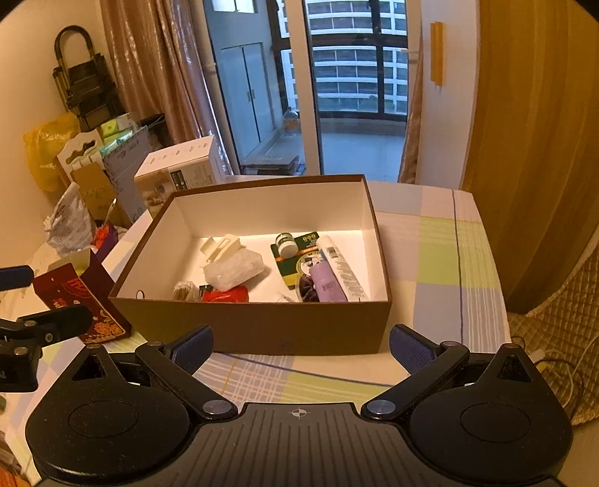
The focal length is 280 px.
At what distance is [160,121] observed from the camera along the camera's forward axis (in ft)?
4.672

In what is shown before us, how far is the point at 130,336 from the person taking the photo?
39.3cm

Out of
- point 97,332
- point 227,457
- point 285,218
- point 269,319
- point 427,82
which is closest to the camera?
point 227,457

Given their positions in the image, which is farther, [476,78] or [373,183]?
[373,183]

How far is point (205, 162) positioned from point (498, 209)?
706 mm

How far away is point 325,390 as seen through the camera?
0.312m

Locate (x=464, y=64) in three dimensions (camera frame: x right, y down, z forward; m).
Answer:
(0.389, -0.452, 0.450)

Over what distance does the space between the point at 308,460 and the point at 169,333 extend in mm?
353

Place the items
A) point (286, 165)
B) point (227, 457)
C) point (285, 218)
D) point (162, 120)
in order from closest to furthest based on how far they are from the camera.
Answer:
point (227, 457) → point (285, 218) → point (162, 120) → point (286, 165)

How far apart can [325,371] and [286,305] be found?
0.123 meters

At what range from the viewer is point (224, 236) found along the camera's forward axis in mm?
509

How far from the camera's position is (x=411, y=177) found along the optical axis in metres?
1.426

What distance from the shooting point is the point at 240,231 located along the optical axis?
1.750 feet

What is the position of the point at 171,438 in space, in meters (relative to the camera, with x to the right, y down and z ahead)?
(-0.025, 0.036, 0.043)

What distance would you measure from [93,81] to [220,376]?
204.6cm

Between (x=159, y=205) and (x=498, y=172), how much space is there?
791 millimetres

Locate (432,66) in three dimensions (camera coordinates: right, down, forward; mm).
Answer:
(455, -650, 704)

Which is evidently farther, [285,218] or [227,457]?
[285,218]

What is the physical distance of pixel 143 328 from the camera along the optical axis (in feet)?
1.124

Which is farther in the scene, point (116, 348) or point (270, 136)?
point (270, 136)

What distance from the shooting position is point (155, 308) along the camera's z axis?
29.8 cm

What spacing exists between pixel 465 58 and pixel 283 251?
0.607m

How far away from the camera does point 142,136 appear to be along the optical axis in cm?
118.9
